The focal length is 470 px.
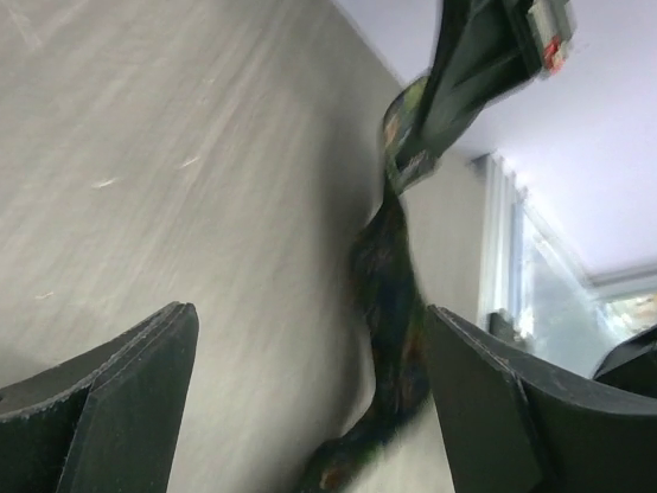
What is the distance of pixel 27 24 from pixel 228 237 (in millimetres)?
131

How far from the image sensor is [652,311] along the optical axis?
0.662 m

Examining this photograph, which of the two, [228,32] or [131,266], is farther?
[228,32]

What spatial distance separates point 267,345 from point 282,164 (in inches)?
4.57

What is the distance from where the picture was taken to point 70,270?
0.188 metres

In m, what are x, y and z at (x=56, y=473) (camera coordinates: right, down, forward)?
(-0.040, 0.034, 0.067)

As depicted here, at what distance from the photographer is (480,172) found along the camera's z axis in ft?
1.704

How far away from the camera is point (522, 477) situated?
78mm

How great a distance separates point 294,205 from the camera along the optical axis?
293 mm

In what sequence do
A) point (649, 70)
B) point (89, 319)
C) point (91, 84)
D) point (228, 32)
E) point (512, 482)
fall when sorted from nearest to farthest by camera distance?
1. point (512, 482)
2. point (89, 319)
3. point (91, 84)
4. point (228, 32)
5. point (649, 70)

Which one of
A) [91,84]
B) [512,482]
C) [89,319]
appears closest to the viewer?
[512,482]

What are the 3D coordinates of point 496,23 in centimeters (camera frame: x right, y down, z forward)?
(9.9, -13.3, 27.9)

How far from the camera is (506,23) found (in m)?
0.278

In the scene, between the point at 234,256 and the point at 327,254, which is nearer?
the point at 234,256

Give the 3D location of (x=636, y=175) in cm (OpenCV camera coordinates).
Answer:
(34.7, -7.9, 52.9)

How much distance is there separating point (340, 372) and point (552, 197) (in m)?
0.428

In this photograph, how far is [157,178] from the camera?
22.9 centimetres

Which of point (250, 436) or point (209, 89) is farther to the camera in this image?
point (209, 89)

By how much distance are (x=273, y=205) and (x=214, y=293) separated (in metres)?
0.071

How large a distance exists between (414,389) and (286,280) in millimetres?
99

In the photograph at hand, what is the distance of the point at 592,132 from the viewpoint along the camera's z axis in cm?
50.0

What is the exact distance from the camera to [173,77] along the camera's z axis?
0.254m

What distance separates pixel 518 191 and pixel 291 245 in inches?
15.56
